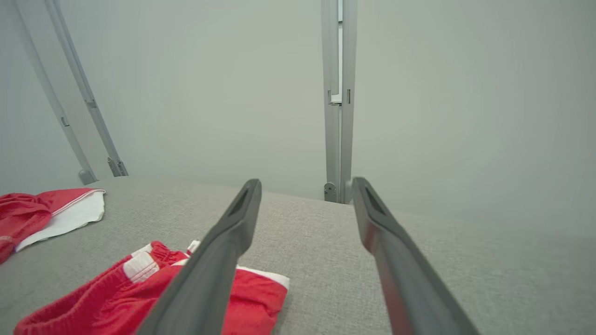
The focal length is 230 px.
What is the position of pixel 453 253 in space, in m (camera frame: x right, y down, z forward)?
(0.181, 0.100, 0.263)

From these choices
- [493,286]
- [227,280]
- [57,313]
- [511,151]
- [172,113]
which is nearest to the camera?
[227,280]

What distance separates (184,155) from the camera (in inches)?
33.98

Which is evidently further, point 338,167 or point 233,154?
point 233,154

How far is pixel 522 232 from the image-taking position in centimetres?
29.0

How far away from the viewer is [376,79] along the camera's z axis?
1.748 ft

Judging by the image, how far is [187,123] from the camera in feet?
2.59

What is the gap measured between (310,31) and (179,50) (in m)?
0.41

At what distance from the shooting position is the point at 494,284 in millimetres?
222

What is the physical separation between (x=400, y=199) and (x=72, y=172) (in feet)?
3.94

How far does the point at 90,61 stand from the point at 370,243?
1186mm

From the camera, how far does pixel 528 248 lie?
10.36 inches

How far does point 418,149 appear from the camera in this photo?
0.56 meters

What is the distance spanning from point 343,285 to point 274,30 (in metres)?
0.57

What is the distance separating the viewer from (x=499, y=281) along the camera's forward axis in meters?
0.22

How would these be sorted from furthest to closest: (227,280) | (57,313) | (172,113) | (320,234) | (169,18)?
1. (172,113)
2. (169,18)
3. (320,234)
4. (57,313)
5. (227,280)

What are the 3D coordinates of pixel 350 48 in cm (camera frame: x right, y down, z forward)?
(12.1, -27.4, 52.4)

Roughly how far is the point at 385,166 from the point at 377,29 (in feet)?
1.07

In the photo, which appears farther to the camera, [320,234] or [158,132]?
[158,132]

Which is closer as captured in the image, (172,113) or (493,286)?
(493,286)

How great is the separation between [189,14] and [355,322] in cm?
77.8

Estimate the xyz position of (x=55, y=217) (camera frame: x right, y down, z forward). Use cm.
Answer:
(-42.4, 8.7, 38.3)

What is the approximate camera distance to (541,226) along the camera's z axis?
1.733 feet
